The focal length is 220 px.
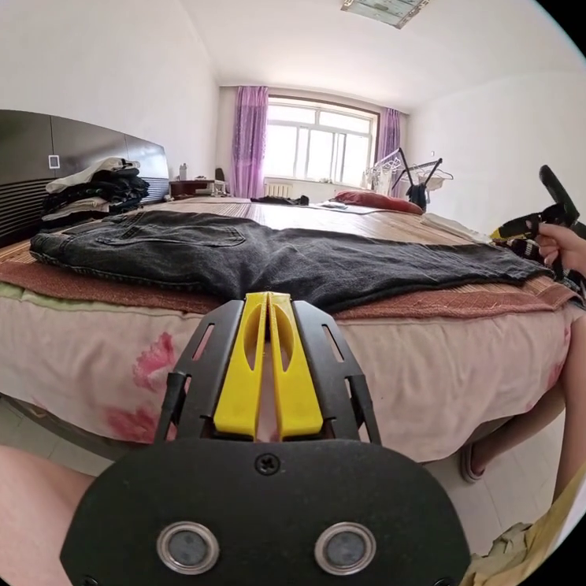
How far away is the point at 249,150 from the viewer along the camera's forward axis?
5480 millimetres

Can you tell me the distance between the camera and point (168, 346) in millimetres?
258

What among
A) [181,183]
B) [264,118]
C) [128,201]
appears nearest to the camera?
[128,201]

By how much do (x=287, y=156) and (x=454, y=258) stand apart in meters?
6.708

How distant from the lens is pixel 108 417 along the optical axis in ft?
0.782

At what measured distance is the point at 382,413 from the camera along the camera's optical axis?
277 millimetres

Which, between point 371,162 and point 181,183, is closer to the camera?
point 181,183

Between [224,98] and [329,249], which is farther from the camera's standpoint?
[224,98]

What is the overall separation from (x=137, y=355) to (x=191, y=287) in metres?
0.128

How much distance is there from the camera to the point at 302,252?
1.673 ft

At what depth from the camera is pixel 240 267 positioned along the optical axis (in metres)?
0.376

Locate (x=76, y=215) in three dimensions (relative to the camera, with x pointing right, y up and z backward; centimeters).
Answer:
(-135.1, 51.0, -92.6)

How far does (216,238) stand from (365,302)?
1.197 feet

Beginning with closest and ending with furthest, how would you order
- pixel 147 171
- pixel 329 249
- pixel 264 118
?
pixel 329 249 < pixel 147 171 < pixel 264 118

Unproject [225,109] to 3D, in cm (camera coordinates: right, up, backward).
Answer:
(-172.3, 519.6, -480.6)

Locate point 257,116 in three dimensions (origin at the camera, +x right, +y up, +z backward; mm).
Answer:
(-855, 4954, -5033)

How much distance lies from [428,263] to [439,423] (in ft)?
1.345

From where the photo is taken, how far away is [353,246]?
2.095ft

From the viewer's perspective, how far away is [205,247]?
1.238 feet

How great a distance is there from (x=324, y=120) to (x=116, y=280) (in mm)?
7553

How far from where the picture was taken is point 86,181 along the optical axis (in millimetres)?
843

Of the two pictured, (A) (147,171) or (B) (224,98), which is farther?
(B) (224,98)

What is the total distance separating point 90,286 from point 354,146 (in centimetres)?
769.6
